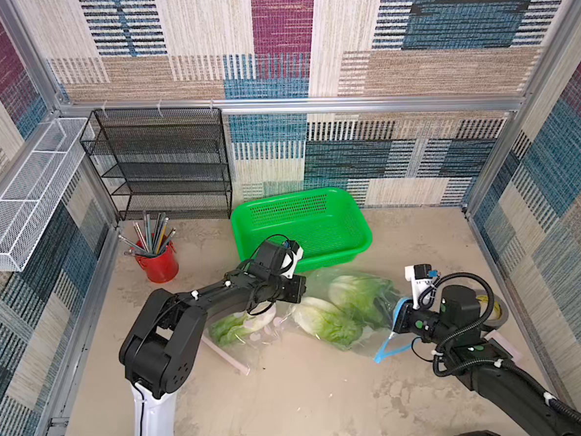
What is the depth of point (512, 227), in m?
1.057
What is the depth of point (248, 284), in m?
0.714
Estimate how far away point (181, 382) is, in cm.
54.7
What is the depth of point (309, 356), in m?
0.925
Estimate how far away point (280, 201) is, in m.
1.142
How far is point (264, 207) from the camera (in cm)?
113.6
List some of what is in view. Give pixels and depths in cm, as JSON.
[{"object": "red pencil cup", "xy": [162, 268], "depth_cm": 106.0}, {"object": "green plastic basket", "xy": [324, 225], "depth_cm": 119.0}, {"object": "coloured pencils bundle", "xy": [158, 241], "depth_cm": 102.3}]
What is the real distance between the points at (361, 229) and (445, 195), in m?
0.380
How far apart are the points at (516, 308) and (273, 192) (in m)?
0.787
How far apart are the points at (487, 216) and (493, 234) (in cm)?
6.3
